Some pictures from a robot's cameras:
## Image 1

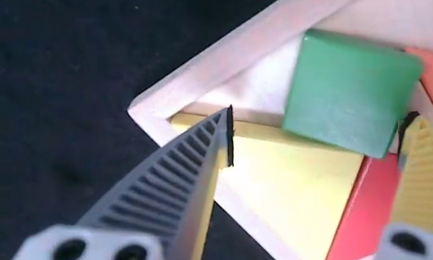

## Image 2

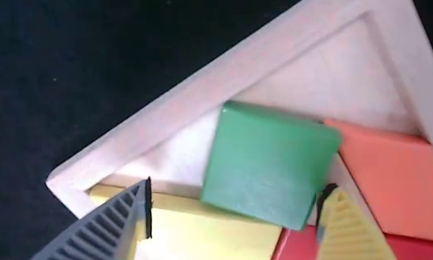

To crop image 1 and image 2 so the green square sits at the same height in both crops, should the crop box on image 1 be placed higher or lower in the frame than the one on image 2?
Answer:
Higher
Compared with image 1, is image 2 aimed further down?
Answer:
No
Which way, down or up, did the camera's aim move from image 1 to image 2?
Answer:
Up
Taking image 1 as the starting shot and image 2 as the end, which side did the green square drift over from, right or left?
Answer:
Right
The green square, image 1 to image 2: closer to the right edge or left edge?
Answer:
Left edge
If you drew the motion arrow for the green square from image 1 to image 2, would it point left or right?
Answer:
Left
